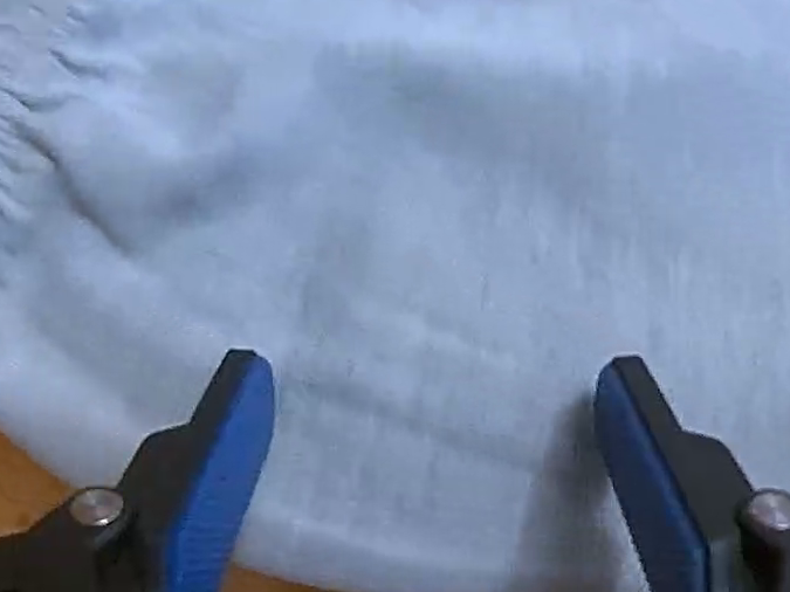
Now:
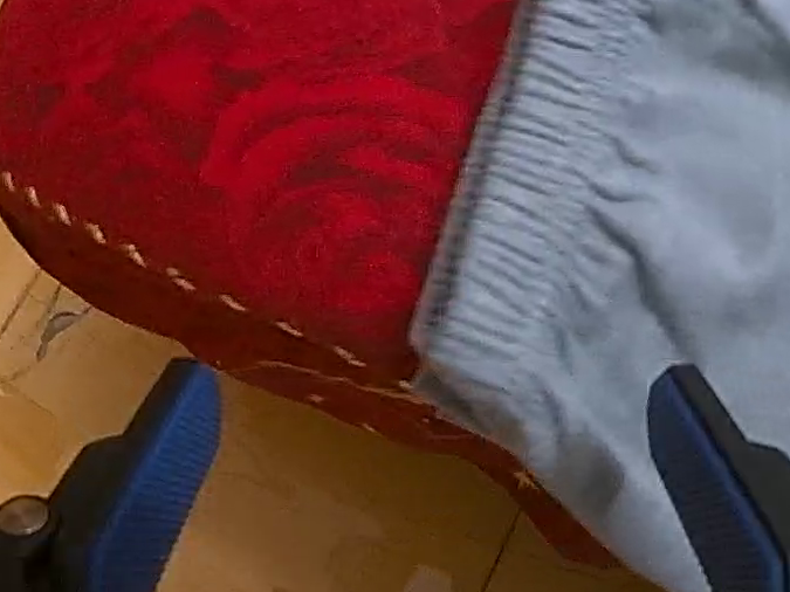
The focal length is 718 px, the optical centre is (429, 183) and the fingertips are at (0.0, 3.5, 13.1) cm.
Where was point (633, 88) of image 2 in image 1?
out of view
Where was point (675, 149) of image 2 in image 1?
[143, 48]
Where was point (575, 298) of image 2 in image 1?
out of view
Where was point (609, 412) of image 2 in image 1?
[51, 324]
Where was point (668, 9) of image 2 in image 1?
out of view
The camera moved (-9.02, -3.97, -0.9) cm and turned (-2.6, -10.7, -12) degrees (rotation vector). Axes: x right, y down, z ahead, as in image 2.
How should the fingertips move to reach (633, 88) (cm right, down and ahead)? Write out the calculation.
In image 1: out of view, so can't triangulate
Depth by eye ~ 16.8 cm
Right of the camera = (x - centre x) * depth / focal length = (633 - 429) * 16.8 / 718 = 4.8 cm
Down from the camera = (y - centre y) * depth / focal length = (88 - 183) * 16.8 / 718 = -2.2 cm
From the fingertips = (right, down, depth) - fingertips = (4.8, -2.2, 16.8) - (0.0, 3.5, 13.1) = (4.8, -5.7, 3.7) cm
Between the fingers? no
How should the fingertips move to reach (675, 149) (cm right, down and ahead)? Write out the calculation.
In image 1: (143, 48)
Lens distortion: too large to triangulate
Depth by eye ~ 16.5 cm
Right of the camera ~ 5.9 cm
Down from the camera ~ -0.8 cm
From the fingertips = (right, down, depth) - fingertips = (5.9, -0.8, 16.5) - (0.0, 3.5, 13.1) = (5.9, -4.3, 3.4) cm
Between the fingers? no
